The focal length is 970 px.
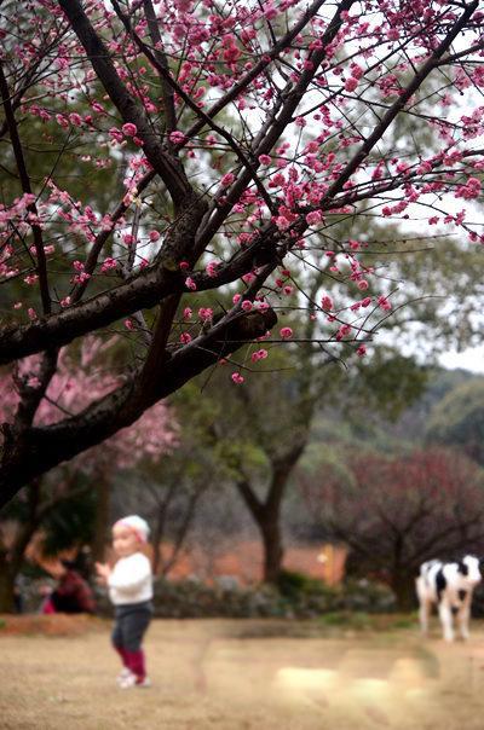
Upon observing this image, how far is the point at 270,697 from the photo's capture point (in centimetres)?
766

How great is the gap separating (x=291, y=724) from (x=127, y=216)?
3.55 meters

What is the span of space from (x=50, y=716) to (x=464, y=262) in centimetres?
1357

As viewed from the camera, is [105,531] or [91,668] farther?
[105,531]

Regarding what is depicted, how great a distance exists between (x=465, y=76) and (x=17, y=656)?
812 cm

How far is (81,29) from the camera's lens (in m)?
4.25

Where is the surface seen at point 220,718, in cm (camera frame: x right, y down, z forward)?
(-15, 246, 674)

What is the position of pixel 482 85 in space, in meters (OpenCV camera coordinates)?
(1.10, -1.28, 4.45)

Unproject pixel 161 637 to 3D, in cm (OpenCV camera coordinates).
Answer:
(-118, 400, 1423)

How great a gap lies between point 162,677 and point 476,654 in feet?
11.5

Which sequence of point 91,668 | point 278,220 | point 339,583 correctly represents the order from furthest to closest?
point 339,583
point 91,668
point 278,220

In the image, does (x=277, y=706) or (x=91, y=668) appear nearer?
(x=277, y=706)

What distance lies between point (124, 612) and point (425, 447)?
15836 mm

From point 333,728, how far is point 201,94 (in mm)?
4118

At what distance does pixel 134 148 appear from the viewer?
34.1 ft

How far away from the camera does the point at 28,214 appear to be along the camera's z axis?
445 cm

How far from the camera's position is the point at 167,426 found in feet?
57.9

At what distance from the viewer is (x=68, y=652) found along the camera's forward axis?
37.1 feet

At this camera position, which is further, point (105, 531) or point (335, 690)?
point (105, 531)

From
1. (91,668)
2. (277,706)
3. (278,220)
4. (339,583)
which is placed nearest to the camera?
(278,220)

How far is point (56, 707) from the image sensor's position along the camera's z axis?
6848mm

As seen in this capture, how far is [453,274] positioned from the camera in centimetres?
1805

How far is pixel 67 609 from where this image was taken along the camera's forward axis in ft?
50.1
